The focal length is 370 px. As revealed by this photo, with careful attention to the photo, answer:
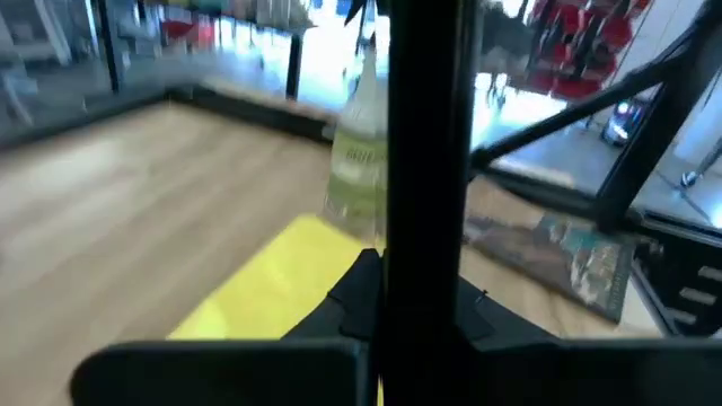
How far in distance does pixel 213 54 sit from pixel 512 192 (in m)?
4.197

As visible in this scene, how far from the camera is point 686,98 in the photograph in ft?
1.441

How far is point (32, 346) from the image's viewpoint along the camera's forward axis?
0.783 feet

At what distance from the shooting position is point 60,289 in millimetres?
279

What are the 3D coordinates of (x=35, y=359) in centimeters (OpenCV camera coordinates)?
(-21.1, 9.8, 23.3)

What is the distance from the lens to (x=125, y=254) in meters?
0.322

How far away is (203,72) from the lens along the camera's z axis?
3.334 m

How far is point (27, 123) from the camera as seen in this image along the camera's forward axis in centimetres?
45.2

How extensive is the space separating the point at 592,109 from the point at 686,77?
3.85 inches

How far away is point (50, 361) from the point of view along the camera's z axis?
0.765ft

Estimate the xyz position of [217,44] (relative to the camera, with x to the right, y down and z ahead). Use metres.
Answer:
(-1.662, -1.835, 4.109)

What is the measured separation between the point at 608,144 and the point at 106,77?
4.456m

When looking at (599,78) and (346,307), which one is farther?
(599,78)

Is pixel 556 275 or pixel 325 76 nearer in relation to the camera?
pixel 556 275

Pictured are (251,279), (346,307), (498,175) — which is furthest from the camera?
(498,175)

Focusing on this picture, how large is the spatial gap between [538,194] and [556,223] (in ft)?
0.227

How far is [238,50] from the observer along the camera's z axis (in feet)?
13.541

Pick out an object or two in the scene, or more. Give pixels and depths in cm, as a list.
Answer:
- dark upright bar (426, 168): 5.3 cm
